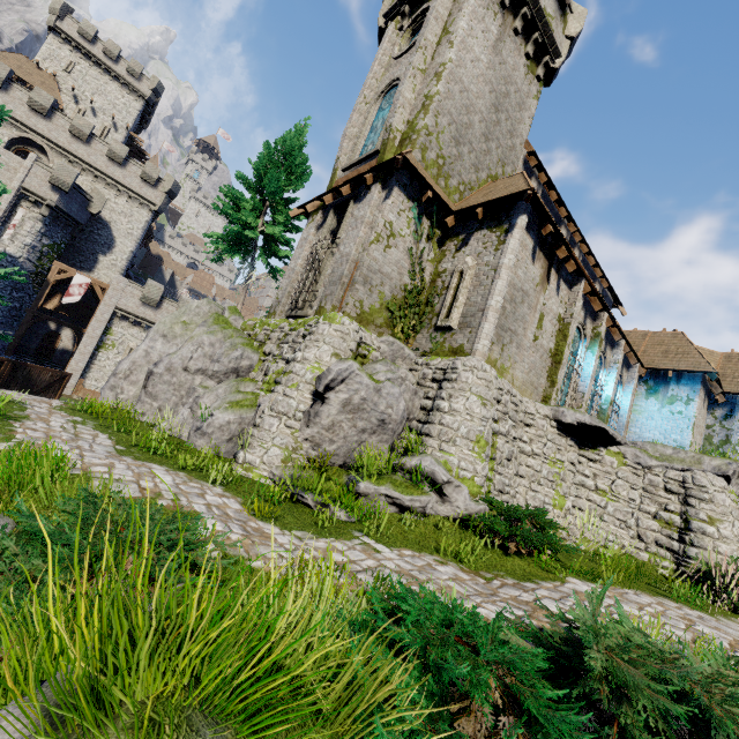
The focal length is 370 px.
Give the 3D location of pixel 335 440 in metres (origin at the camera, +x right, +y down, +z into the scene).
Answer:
(-0.85, 1.78, 9.27)

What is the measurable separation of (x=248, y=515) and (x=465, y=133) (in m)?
15.8

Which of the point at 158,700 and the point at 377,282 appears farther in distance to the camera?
the point at 377,282

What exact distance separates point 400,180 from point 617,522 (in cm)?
1337

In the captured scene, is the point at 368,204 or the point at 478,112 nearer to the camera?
the point at 368,204

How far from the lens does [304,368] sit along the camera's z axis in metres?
10.1

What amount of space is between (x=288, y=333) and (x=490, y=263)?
23.6 ft

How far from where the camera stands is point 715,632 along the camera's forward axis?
5648mm

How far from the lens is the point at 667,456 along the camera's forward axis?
12484 millimetres

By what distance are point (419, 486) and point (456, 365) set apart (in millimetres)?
4325

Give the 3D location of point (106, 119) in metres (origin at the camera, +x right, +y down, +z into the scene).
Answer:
(-32.15, -30.59, 45.22)

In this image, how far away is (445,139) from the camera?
1404 cm

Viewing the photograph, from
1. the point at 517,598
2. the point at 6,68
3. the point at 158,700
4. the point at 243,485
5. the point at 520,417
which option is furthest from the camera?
the point at 6,68

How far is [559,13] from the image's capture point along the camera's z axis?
690 inches

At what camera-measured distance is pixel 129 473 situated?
5.95 metres

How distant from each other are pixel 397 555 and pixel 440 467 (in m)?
2.61

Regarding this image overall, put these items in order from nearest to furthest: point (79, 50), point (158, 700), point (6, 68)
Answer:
point (158, 700) → point (6, 68) → point (79, 50)

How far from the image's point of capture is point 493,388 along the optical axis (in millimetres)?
10477

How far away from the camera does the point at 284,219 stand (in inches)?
821

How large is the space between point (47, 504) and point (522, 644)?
5323mm

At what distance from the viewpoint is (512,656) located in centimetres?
286

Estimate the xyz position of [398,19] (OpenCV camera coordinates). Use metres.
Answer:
(1.42, -16.86, 17.78)

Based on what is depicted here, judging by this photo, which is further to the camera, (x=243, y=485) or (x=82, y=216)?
(x=82, y=216)
